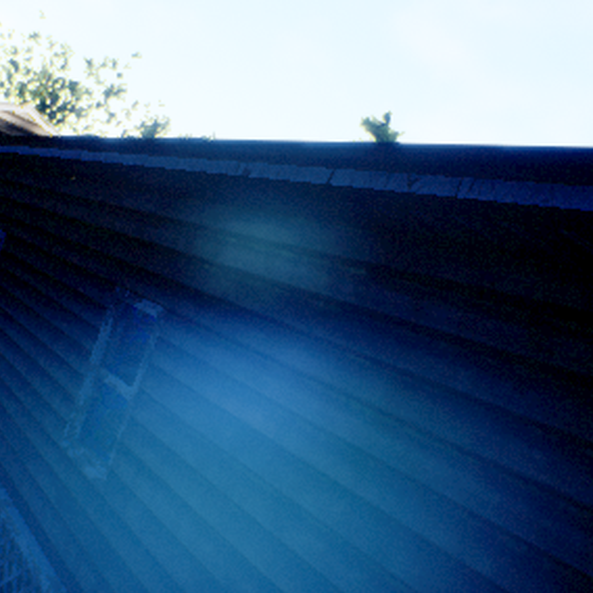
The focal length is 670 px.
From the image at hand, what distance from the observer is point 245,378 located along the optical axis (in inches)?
174

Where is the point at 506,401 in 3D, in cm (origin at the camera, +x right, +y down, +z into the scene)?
(93, 47, 303)

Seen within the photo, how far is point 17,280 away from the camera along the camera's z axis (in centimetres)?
836

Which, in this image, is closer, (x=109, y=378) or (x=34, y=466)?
(x=109, y=378)

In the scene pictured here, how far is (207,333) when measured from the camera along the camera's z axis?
16.1 feet

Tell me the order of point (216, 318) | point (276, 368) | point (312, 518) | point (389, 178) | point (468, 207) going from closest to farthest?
point (468, 207) → point (389, 178) → point (312, 518) → point (276, 368) → point (216, 318)

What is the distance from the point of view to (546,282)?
10.0 ft

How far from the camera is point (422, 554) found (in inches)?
123

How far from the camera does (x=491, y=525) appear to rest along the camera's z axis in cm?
292

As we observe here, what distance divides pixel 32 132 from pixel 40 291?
12.6m

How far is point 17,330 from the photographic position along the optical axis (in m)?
7.88

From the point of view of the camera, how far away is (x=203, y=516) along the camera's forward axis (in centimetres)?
435

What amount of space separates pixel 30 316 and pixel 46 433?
5.84ft

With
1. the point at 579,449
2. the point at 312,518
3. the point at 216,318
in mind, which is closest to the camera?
the point at 579,449

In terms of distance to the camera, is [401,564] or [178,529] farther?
[178,529]

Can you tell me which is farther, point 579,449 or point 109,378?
point 109,378

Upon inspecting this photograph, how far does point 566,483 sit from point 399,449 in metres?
0.85

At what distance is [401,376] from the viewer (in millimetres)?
3487

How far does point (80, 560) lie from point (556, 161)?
5057 mm

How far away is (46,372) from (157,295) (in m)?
2.11

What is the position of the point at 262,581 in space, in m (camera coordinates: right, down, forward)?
(-0.21, 1.64, 3.81)

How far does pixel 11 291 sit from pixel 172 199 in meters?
3.74

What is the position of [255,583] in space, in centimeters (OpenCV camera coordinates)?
(-24, 167, 384)
